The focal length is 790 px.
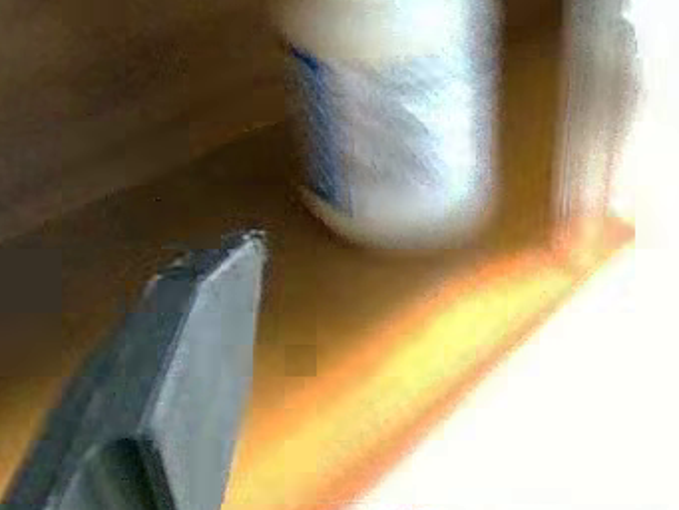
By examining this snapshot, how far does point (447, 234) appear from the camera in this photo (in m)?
0.239

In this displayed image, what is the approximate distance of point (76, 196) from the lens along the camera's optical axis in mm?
282

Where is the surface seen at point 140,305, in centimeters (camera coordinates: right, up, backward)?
(-2.1, -0.5, -9.0)

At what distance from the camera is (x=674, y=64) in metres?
0.214

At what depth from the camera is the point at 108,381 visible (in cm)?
7.9

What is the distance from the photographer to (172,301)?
8.9 centimetres

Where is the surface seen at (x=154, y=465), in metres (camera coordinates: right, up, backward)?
(-0.016, -0.019, -0.074)

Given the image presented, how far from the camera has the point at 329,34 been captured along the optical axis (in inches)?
8.08

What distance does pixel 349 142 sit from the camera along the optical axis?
0.224m

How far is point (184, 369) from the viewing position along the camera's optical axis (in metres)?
0.082

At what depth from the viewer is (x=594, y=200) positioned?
0.704 feet

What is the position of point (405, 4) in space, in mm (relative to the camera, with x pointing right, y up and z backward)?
(16, 63, -194)

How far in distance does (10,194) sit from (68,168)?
20 mm
